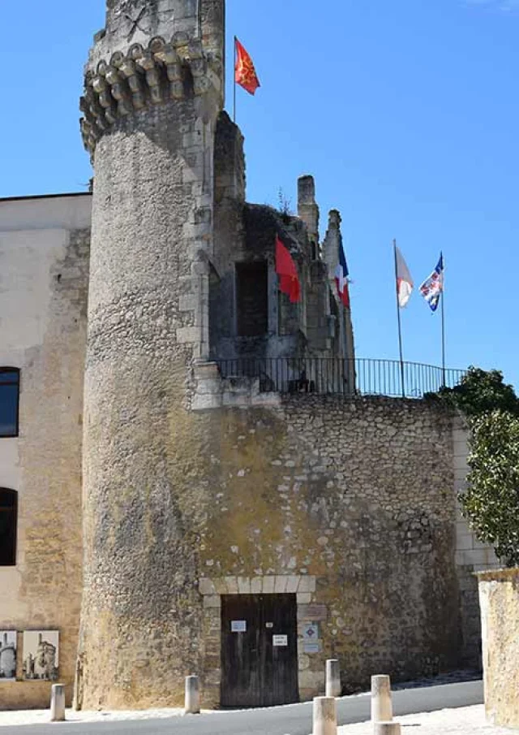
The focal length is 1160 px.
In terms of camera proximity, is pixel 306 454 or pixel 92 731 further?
pixel 306 454

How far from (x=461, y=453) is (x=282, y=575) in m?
4.22

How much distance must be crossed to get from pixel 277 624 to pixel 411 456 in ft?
13.1

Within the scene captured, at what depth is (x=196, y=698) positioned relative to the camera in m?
19.3

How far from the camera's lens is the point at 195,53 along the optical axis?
75.2ft

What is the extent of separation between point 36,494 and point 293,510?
682cm

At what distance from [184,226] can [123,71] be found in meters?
3.63

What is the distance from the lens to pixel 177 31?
23.3 metres

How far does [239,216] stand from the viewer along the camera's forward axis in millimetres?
25328

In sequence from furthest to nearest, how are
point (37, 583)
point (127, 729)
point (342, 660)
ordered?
point (37, 583) → point (342, 660) → point (127, 729)

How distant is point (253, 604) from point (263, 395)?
3802 mm

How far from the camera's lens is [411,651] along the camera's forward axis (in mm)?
20781

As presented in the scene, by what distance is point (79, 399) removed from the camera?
83.3 ft

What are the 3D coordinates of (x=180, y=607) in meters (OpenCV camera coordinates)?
(-1.43, 4.32, 20.84)

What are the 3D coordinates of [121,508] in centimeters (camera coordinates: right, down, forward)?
(-262, 265, 2186)

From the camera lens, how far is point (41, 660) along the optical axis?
24.2 m

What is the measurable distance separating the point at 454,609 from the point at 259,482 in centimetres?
442

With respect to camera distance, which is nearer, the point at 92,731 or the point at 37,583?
the point at 92,731

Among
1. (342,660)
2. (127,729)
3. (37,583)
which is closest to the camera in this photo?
(127,729)

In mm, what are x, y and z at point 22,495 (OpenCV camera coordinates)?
(-5175, 2795, 25203)

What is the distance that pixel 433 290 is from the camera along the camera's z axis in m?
25.0

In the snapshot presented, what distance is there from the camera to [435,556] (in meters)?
21.6

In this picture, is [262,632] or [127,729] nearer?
[127,729]
